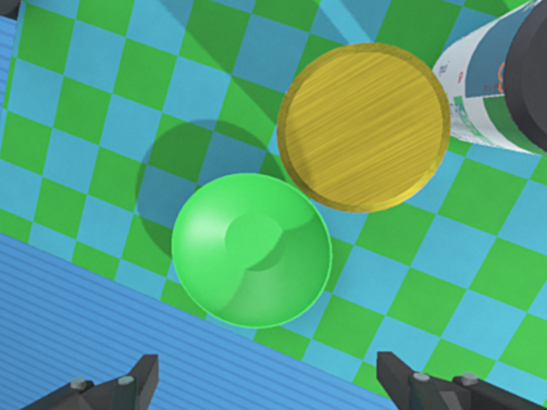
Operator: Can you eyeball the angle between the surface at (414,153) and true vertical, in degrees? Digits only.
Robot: 90
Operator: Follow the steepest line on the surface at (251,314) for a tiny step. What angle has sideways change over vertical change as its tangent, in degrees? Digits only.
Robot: 42
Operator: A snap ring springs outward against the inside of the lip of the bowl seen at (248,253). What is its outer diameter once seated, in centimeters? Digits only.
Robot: 10.7
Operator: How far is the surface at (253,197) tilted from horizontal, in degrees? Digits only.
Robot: 33
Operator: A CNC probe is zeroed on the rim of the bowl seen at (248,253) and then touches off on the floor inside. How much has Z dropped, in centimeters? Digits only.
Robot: 2.6
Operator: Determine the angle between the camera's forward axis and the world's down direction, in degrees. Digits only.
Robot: 14
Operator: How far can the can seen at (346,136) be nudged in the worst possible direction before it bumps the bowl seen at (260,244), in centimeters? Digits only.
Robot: 1.6
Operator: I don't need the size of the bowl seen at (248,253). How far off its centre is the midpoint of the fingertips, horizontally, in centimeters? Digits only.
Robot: 2.8
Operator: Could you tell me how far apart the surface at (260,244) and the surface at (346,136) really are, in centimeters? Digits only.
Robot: 15.5
